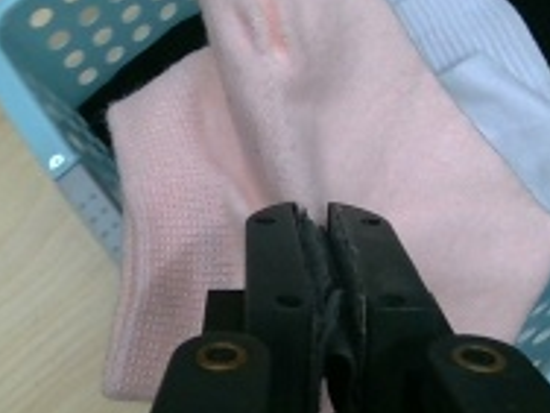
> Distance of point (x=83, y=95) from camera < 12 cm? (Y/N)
N
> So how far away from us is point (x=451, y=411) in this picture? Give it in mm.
Roughly 65 mm from the viewpoint.
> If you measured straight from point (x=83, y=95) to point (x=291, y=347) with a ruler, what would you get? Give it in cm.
About 22.8 cm, straight-line.
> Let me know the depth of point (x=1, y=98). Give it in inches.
Maybe 8.2 in.
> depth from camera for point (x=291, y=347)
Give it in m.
I'd estimate 0.079 m.
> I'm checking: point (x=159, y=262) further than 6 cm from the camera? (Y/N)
Y
